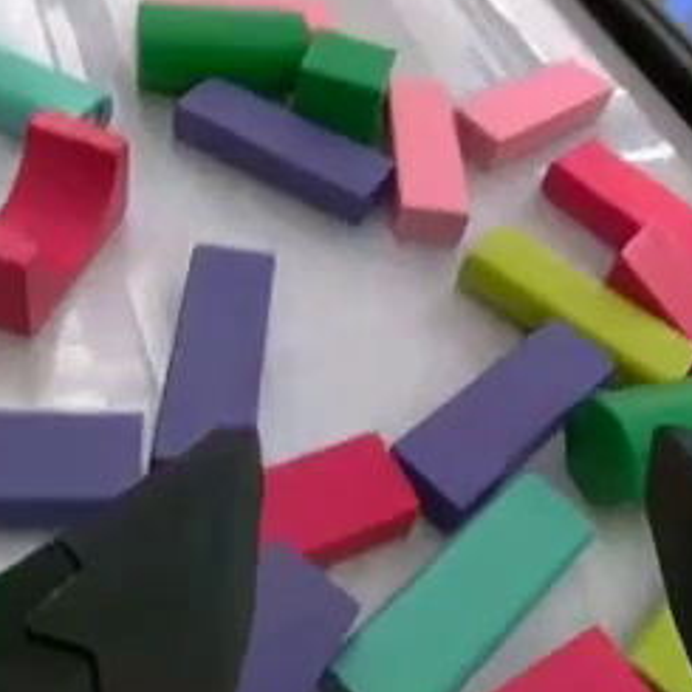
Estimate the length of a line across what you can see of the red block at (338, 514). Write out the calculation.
True size ≈ 2.7 cm
Edges: (316, 452), (354, 556)
Apparent size = sqrt((354 - 316)^2 + (556 - 452)^2) = 111 px
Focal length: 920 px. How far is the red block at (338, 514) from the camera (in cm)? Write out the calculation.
Depth = focal length * true size / apparent size = 920 * 2.7 / 111 = 22.4 cm
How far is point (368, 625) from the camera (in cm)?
21.0
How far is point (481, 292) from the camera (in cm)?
30.1
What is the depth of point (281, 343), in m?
0.277
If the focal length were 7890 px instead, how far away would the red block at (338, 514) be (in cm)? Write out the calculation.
Depth = focal length * true size / apparent size = 7890 * 2.7 / 111 = 191.9 cm
